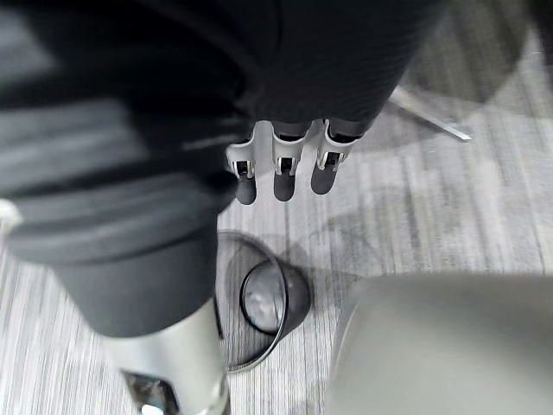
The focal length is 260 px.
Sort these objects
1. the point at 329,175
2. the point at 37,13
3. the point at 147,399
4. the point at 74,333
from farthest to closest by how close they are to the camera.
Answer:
the point at 74,333
the point at 329,175
the point at 147,399
the point at 37,13

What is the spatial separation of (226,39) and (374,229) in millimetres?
577

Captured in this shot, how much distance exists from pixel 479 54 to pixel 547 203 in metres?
0.343

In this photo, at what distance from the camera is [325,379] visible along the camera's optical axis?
0.543 metres

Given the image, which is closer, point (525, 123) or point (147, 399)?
point (147, 399)

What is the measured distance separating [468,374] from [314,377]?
1.648ft

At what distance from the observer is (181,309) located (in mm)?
67

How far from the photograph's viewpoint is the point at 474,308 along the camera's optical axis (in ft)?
0.327

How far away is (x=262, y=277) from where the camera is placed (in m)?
0.617

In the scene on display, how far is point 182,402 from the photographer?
0.245ft

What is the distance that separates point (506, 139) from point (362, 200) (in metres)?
0.292

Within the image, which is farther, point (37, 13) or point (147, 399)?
point (147, 399)

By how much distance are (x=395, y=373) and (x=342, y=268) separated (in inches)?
17.73

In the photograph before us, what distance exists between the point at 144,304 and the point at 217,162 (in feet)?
0.124

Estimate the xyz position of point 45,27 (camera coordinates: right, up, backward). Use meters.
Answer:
(-0.033, 0.028, -0.038)

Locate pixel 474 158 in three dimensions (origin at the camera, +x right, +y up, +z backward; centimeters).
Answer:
(41.6, 12.0, -52.6)

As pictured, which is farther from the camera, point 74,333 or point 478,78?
point 74,333

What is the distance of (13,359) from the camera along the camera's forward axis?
3.112ft

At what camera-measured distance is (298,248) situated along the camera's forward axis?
630 millimetres

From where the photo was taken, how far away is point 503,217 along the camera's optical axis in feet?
1.603

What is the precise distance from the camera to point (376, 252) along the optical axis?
56.0 centimetres

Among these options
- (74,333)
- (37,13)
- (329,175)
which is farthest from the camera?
(74,333)

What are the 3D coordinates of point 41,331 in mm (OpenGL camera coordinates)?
(-797, -399, -920)
